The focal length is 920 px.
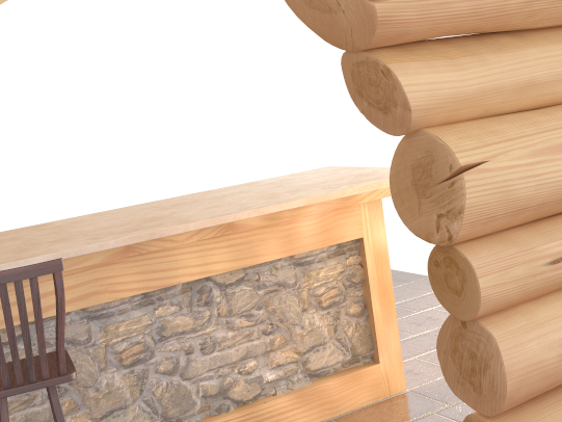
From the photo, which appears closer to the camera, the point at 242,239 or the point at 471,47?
the point at 471,47

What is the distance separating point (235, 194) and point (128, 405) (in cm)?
141

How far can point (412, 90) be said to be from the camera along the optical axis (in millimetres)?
3332

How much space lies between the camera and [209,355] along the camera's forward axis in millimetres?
4826

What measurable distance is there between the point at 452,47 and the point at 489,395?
1361 mm

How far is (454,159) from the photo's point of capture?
334cm

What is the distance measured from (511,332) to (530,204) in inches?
19.6

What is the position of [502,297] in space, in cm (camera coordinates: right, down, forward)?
(85, 33, 350)

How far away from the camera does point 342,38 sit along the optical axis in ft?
11.0

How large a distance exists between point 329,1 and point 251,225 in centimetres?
177

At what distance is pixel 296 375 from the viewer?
511 centimetres

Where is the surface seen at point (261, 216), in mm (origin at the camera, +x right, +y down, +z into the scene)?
(-101, 29, 4811)

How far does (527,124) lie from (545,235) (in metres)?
0.46

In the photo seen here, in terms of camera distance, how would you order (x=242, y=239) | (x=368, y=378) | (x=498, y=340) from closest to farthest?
(x=498, y=340)
(x=242, y=239)
(x=368, y=378)

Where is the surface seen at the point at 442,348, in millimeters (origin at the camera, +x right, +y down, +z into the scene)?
(665, 567, 3796)

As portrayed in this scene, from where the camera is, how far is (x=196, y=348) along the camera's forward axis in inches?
189

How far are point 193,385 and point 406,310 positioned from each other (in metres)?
2.71

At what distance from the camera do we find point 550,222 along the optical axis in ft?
12.2

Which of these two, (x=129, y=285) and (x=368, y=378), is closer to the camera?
(x=129, y=285)

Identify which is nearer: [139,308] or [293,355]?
[139,308]

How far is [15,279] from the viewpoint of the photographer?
3521mm

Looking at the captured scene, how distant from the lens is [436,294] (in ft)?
12.0

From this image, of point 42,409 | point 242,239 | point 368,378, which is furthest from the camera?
point 368,378
